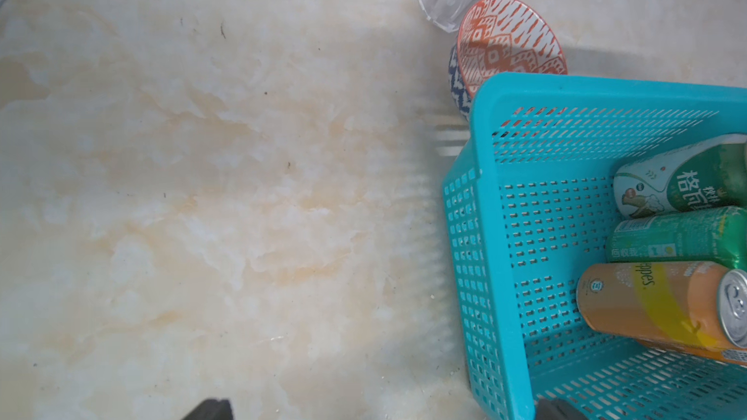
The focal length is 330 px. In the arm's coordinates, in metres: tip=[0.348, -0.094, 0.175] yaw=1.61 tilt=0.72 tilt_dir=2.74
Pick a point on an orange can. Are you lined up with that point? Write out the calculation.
Orange can: at (687, 303)
Where the gripper would land if it went straight down: (296, 327)
Offset right in the picture ≈ 0.268 m
Offset up in the picture ≈ 0.017 m
Picture right, in the arm's axes = (cos(yaw), sin(yaw)) = (cos(1.61), sin(1.61)) = (-0.039, 0.999)
Picture up, in the arm's axes = (-sin(yaw), cos(yaw)) = (-0.999, -0.039)
Move = offset right * picture right + offset up * picture up = 0.268 * (-0.039, 0.999) + 0.017 * (-0.999, -0.039) = (-0.027, 0.267) m
Target = tip + move = (0.348, -0.094) + (-0.027, 0.267) = (0.321, 0.173) m
Distance to move = sqrt((-0.027)^2 + 0.267^2) = 0.268 m
Lined up (within 0.02 m)? 0.268 >= 0.02, so no
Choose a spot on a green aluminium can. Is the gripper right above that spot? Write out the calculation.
Green aluminium can: at (727, 170)
Where the gripper would land if it went straight down: (296, 327)
Offset right in the picture ≈ 0.330 m
Offset up in the picture ≈ 0.116 m
Picture right, in the arm's axes = (cos(yaw), sin(yaw)) = (cos(1.61), sin(1.61)) = (-0.039, 0.999)
Picture up, in the arm's axes = (-sin(yaw), cos(yaw)) = (-0.999, -0.039)
Move = offset right * picture right + offset up * picture up = 0.330 * (-0.039, 0.999) + 0.116 * (-0.999, -0.039) = (-0.129, 0.325) m
Target = tip + move = (0.348, -0.094) + (-0.129, 0.325) = (0.219, 0.231) m
Distance to move = sqrt((-0.129)^2 + 0.325^2) = 0.350 m
Lined up (within 0.02 m)? 0.350 >= 0.02, so no
